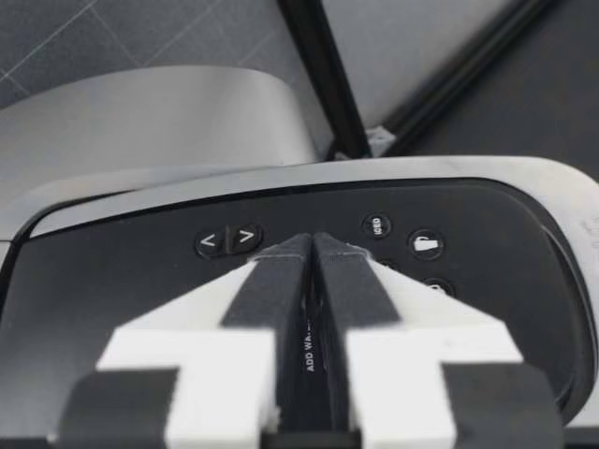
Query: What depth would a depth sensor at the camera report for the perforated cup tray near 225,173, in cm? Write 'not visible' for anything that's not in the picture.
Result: not visible
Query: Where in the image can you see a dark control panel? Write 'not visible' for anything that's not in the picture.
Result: 141,291
